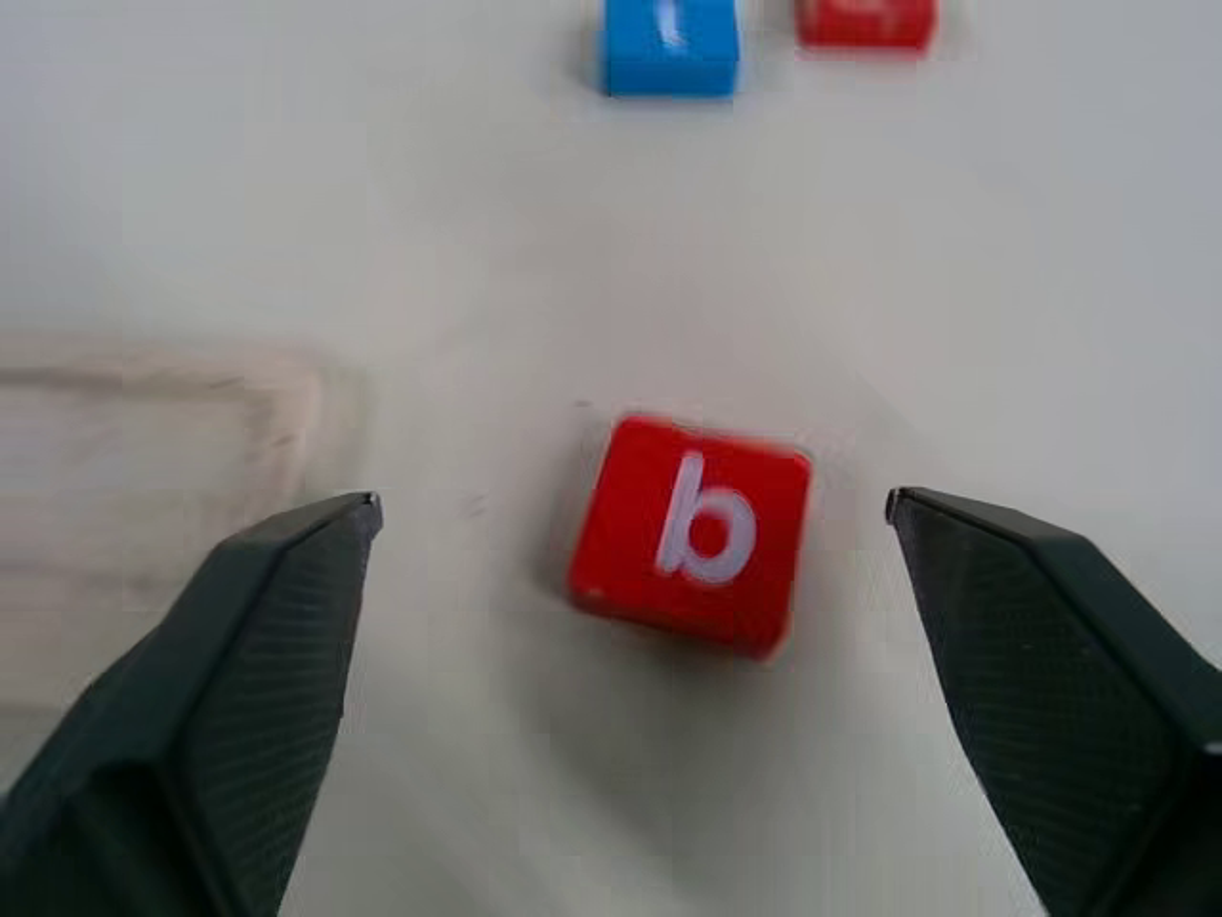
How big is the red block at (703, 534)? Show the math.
Actual span ≈ 3.4 cm
Edges: (591, 504), (795, 559)
Span in pixels = sqrt((795 - 591)^2 + (559 - 504)^2) = 211 px
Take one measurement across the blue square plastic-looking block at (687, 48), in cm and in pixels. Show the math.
Actual span ≈ 3.3 cm
Edges: (602, 48), (737, 48)
Span in pixels = 737 - 602 = 135 px
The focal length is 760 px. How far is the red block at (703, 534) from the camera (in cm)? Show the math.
Distance from the camera = focal length * actual span / span in pixels = 760 * 3.4 / 211 = 12.2 cm
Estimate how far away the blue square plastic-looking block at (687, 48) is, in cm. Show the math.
Distance from the camera = focal length * actual span / span in pixels = 760 * 3.3 / 135 = 18.6 cm
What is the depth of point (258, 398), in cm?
14.2
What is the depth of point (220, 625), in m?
0.07
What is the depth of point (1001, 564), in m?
0.08
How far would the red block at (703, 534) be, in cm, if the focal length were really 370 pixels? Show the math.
Distance from the camera = focal length * actual span / span in pixels = 370 * 3.4 / 211 = 6.0 cm
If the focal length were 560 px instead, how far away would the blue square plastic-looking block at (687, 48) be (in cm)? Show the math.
Distance from the camera = focal length * actual span / span in pixels = 560 * 3.3 / 135 = 13.7 cm
